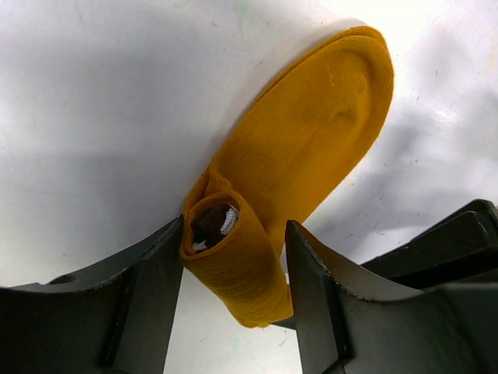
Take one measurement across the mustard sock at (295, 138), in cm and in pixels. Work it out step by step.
Actual span ≈ 14.4 cm
Edge pixels: (219, 297), (347, 30)
Span in the image = √((347 - 219)² + (297 - 30)²) = 296 px
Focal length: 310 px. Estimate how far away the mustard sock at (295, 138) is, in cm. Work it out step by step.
Depth = focal length · actual span / span in the image = 310 · 14.4 / 296 = 15.1 cm
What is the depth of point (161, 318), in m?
0.108
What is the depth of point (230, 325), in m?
0.209
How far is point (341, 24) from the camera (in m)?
0.149
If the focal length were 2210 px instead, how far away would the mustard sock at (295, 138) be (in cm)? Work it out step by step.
Depth = focal length · actual span / span in the image = 2210 · 14.4 / 296 = 107.5 cm
